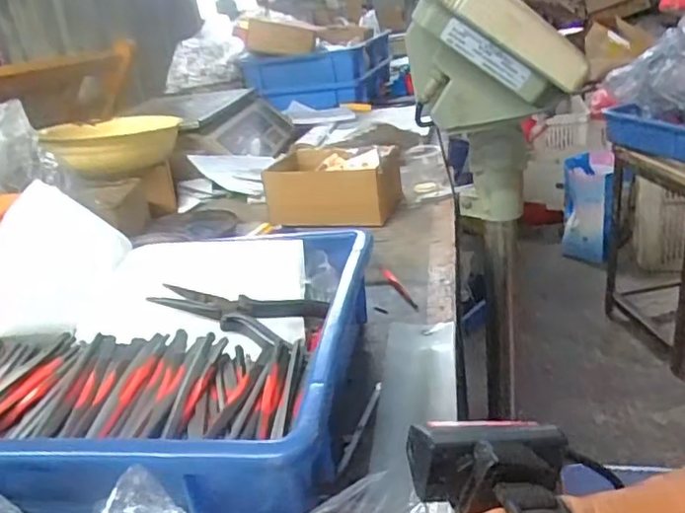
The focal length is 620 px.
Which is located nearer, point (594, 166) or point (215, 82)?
point (215, 82)

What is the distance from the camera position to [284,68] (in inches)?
53.56

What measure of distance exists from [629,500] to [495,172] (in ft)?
1.38

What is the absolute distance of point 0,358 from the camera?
1.339 feet

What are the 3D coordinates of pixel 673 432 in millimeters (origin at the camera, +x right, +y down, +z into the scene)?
(649, 345, 1216)

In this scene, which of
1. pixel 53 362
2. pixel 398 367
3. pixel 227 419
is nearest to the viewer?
pixel 227 419

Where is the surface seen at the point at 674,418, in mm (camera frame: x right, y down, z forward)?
(671, 328, 1253)

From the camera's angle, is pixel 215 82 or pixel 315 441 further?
pixel 215 82

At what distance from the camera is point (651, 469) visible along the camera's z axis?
1.00m

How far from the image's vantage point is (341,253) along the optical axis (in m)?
0.53

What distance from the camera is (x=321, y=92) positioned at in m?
1.38

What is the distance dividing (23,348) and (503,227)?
48.3 centimetres

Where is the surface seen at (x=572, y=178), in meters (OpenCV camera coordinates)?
(0.722, -0.246, 1.943)

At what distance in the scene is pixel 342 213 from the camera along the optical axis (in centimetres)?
74.0

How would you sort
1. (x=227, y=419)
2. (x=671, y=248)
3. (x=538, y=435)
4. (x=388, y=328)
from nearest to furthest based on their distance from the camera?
(x=538, y=435)
(x=227, y=419)
(x=388, y=328)
(x=671, y=248)

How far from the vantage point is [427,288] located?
1.888ft

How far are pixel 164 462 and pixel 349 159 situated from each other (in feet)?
1.83

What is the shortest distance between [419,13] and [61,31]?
1.05 meters

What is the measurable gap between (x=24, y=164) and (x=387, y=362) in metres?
0.49

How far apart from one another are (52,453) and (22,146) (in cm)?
50.0

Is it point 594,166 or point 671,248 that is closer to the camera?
point 671,248

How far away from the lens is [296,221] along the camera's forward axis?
2.473 ft

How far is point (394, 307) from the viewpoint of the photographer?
54.9 cm
